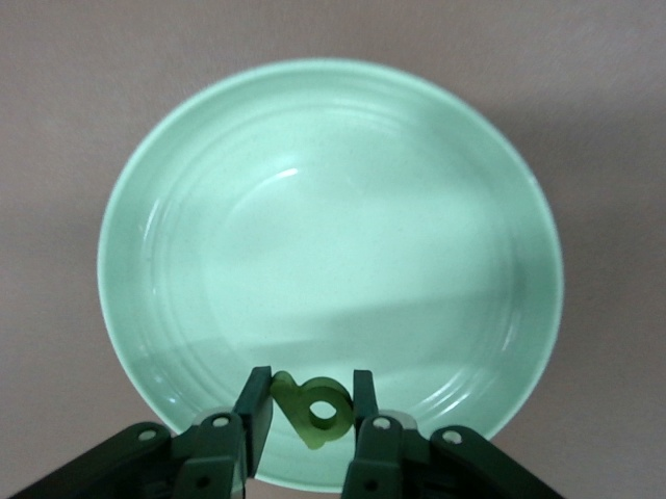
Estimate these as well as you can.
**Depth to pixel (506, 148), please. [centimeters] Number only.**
17.1

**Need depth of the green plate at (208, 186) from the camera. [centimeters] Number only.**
18.3

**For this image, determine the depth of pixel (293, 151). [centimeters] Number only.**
17.6

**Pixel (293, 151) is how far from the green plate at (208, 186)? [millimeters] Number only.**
43

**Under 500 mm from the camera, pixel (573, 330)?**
Yes.

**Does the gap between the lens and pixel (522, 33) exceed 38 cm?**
No.

